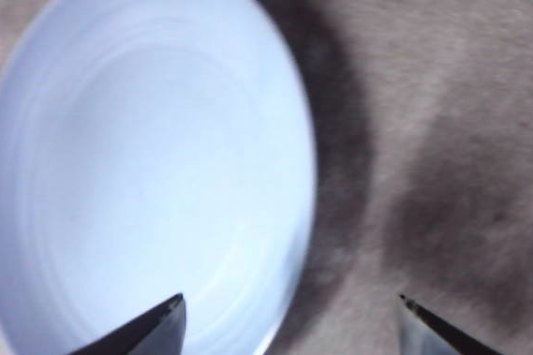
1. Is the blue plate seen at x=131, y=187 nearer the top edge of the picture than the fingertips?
Yes.
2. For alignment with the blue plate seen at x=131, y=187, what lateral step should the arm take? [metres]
0.081 m left.
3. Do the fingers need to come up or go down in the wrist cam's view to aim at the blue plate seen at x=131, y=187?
I'd say up.
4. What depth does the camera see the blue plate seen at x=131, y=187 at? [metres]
About 0.206 m from the camera.
